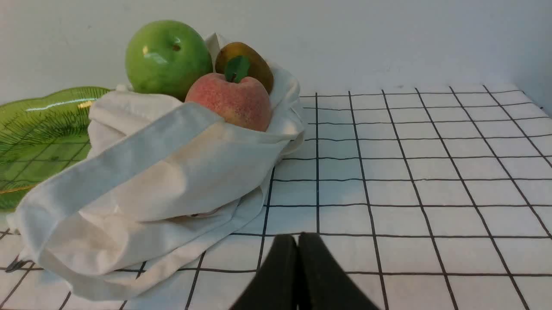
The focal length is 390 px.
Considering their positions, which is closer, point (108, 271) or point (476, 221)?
point (108, 271)

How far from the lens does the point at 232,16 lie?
0.52 metres

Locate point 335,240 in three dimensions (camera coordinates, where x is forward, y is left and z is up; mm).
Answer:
(335, -44, -67)

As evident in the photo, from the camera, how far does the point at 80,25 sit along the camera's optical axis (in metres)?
0.53

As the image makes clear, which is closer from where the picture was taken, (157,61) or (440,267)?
(440,267)

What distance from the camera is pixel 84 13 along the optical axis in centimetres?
52.0

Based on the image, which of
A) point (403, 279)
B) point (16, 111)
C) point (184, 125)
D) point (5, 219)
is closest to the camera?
point (184, 125)

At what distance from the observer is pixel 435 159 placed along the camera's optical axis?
0.42m

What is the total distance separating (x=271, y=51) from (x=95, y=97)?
0.25m

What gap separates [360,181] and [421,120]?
0.493 feet

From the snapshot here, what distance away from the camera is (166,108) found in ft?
1.05

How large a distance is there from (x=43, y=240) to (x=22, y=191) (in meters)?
0.15

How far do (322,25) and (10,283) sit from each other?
44.2 cm

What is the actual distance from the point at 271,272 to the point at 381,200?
30.0cm

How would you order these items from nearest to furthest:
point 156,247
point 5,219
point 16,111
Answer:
point 156,247, point 5,219, point 16,111

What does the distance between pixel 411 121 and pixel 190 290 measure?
1.104 ft

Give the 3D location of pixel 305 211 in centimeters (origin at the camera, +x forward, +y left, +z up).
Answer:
(36.8, -2.0, -4.6)

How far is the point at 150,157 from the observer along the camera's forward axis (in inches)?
10.15

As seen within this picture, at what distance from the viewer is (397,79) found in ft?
1.86

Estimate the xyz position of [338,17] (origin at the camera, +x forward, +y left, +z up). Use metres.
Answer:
(0.516, -0.071, 0.191)

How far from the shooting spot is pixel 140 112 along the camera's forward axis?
32.2 cm

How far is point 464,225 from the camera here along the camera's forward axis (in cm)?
34.1

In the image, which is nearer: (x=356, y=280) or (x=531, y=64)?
(x=356, y=280)
